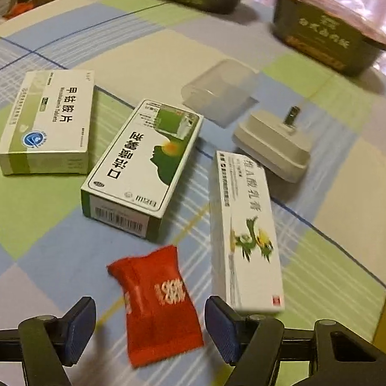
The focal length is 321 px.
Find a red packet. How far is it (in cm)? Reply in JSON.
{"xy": [157, 307], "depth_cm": 17.9}
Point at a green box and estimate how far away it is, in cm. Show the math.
Position in the image: (143, 169)
Opposite edges: (105, 151), (178, 180)
Apparent size = √((178 - 105)² + (180 - 151)²) = 79 px
Physical size ≈ 5.5 cm
Distance = focal length · physical size / apparent size = 321 · 5.5 / 79 = 22.3 cm
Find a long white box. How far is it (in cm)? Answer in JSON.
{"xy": [247, 229], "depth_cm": 20.2}
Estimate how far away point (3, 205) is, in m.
0.224
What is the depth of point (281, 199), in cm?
24.9
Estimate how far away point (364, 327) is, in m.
0.195
